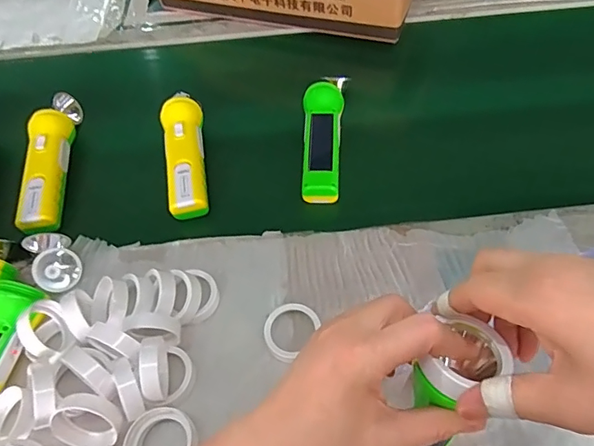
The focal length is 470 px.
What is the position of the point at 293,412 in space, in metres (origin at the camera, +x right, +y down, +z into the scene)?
(-0.002, 0.103, 0.257)

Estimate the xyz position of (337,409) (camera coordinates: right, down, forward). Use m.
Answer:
(0.022, 0.097, 0.246)

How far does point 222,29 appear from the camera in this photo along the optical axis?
0.712 m

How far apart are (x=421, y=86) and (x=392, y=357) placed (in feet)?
1.826

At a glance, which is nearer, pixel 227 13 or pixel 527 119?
pixel 527 119

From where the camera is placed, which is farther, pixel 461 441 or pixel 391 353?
pixel 461 441

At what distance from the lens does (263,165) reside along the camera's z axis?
0.795m

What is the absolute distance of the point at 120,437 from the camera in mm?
389

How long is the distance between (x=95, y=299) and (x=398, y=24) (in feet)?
1.656

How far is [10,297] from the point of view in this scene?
44.1 cm

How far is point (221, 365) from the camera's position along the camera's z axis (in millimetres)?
441

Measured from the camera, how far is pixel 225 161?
80.2 cm

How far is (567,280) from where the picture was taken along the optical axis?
0.679 ft

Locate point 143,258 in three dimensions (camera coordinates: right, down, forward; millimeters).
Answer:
(-163, 37, 510)

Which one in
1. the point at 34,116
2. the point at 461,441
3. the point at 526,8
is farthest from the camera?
the point at 526,8

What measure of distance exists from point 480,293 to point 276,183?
0.572 metres

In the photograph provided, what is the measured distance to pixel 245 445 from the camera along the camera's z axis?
0.864 ft

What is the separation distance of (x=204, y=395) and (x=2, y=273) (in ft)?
0.757

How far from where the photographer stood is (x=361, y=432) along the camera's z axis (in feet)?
0.824

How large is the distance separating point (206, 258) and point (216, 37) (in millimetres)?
376

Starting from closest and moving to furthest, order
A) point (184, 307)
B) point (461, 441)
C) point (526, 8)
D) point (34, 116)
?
point (461, 441) → point (184, 307) → point (34, 116) → point (526, 8)

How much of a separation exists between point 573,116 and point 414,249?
312 millimetres

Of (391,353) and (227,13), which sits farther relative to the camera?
(227,13)
